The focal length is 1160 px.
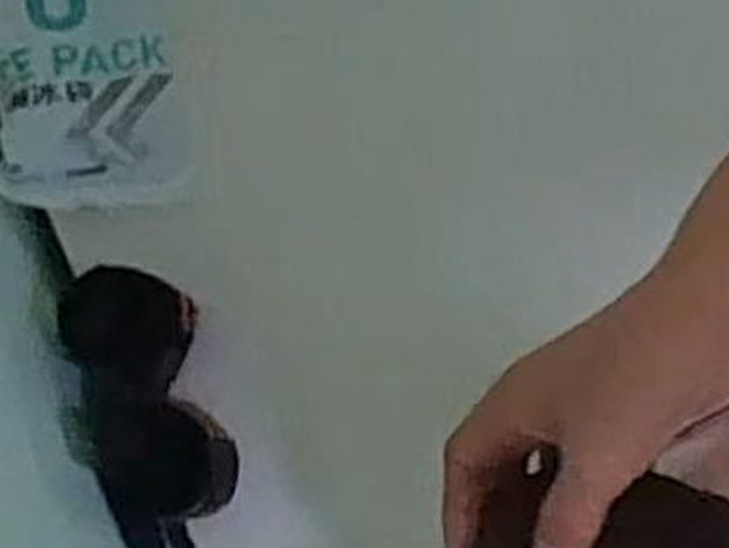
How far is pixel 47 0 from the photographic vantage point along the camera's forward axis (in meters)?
0.593

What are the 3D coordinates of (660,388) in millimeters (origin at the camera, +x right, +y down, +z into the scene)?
(92, 36, 360)

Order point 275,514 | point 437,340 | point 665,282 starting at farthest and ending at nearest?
point 437,340 > point 275,514 > point 665,282

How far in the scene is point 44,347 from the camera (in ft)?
1.826

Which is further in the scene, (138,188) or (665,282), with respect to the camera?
(138,188)

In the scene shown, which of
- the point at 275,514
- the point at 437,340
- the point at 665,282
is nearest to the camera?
the point at 665,282

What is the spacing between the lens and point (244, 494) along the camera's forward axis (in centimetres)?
56.2

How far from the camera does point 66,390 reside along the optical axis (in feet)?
1.797

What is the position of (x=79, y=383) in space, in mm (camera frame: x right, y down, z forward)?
(-131, 50, 551)

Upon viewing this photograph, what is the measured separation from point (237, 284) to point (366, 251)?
0.076 metres

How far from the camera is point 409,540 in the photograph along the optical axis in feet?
1.852

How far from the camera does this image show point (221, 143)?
0.615 m

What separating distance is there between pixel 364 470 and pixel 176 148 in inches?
7.44

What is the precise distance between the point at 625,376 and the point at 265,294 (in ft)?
0.900

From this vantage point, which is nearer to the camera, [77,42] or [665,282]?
[665,282]

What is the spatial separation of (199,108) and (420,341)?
0.169 meters

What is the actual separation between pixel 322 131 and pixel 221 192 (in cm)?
7.4

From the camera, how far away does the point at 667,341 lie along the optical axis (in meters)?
0.357

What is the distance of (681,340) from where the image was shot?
35.6 cm

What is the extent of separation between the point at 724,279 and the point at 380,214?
1.058 feet

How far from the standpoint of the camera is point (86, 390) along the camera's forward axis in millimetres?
552

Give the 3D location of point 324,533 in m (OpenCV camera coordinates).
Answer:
(-0.019, 0.123, 0.563)

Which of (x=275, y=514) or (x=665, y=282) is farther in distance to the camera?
(x=275, y=514)
